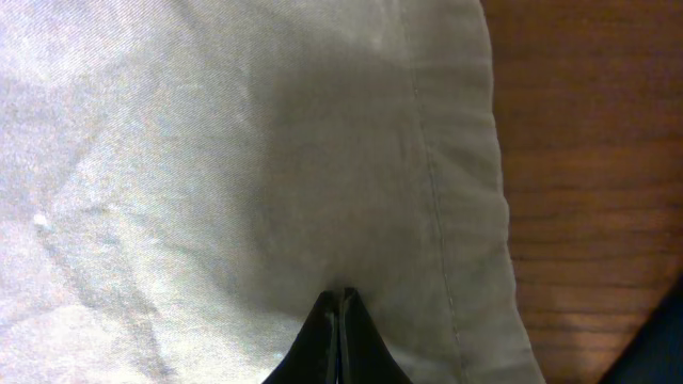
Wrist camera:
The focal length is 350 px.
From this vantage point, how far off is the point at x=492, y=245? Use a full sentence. Looking through the camera, the point at x=492, y=245 is about 9.4cm away.
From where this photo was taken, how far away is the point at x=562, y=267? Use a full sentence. The distance between the camera and the point at x=562, y=267 comes out to 9.5cm.
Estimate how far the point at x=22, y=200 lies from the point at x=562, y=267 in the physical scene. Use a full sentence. The segment joining the point at x=562, y=267 and the point at x=22, y=200 has a length of 15.7cm.
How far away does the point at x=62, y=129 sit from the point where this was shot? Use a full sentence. The distance between the camera and the point at x=62, y=129 comes out to 9.8cm.
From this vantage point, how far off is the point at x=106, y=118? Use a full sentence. From the viewpoint of this photo, the point at x=106, y=118 is 9.7cm away.
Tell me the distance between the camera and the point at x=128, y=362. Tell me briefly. From the lens, the point at x=128, y=362 is about 11.2cm away.
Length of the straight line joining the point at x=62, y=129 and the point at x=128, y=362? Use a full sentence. The point at x=128, y=362 lies at a distance from the point at x=62, y=129 of about 7.6cm.
